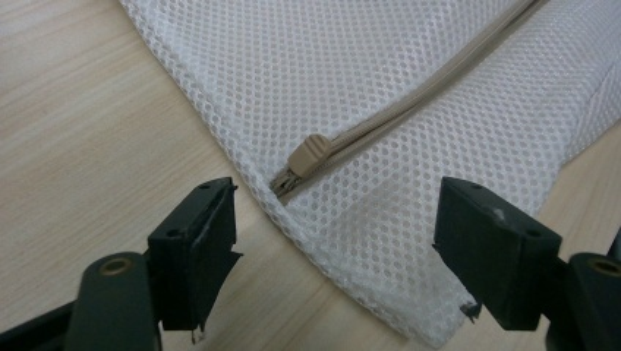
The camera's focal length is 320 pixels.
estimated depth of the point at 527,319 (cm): 6.6
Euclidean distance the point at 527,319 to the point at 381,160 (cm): 8.1
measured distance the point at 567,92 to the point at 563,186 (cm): 5.3
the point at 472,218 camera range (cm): 7.9
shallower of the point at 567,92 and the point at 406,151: point at 406,151
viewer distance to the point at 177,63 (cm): 14.8
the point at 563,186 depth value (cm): 15.0
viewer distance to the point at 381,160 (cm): 13.6
